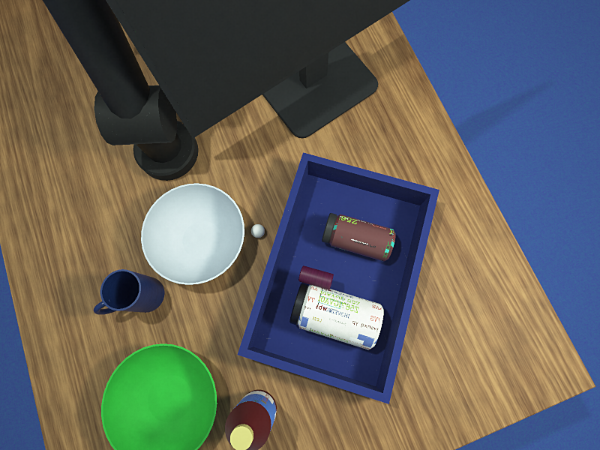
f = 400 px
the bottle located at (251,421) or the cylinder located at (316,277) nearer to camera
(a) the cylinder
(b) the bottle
(b)
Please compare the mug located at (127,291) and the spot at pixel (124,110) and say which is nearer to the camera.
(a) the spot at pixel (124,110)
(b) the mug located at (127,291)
(a)
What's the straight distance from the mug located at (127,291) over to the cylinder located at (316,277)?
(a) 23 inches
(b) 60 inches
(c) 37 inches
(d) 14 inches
(d)
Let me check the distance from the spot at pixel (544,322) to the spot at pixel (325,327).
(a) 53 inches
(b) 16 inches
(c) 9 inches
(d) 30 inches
(b)
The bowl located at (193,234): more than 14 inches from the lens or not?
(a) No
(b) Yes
(b)
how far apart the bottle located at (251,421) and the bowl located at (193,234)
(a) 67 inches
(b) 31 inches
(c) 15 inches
(c)
